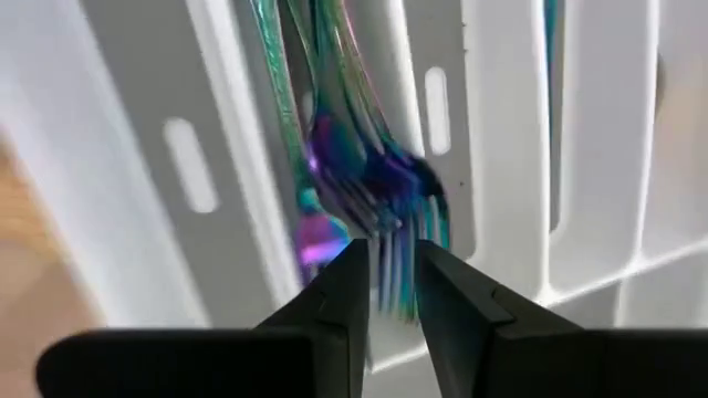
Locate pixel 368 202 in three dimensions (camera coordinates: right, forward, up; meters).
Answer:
(0.007, 0.168, -0.002)

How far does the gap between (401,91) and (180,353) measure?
0.159 m

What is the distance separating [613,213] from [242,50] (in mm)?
228

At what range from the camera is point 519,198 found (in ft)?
0.682

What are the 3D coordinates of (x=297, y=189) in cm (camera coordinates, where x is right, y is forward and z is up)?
(-2.7, 16.8, 0.4)

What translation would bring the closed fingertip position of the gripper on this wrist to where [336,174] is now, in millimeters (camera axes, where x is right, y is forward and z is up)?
(-18, 54, 30)

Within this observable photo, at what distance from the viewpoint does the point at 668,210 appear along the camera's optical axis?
0.231 meters

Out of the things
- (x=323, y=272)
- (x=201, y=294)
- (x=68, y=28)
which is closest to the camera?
(x=323, y=272)

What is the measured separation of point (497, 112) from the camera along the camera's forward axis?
0.191 meters

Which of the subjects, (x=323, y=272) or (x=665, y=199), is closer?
(x=323, y=272)

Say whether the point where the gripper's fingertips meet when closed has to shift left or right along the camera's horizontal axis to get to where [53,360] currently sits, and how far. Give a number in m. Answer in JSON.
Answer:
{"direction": "left", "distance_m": 0.038}

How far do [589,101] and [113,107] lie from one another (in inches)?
9.43

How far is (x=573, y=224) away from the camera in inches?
8.93

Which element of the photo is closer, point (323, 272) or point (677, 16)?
point (323, 272)

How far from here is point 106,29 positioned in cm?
14.1

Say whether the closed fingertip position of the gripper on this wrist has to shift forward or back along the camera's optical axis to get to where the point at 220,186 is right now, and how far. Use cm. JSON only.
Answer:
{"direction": "forward", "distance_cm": 6.0}

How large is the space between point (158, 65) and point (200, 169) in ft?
0.153

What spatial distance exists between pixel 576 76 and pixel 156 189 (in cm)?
22.8

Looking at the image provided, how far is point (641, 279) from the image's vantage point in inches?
10.26

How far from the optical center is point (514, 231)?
8.42 inches

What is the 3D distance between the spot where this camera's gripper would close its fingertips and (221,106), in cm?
10.1

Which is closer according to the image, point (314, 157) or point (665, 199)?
point (314, 157)

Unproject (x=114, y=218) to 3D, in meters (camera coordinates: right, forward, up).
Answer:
(-0.099, 0.147, -0.008)

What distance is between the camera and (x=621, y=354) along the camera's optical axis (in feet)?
0.113

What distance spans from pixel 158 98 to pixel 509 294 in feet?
0.506

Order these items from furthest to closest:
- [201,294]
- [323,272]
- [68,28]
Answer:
[201,294] → [68,28] → [323,272]

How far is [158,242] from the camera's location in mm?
172
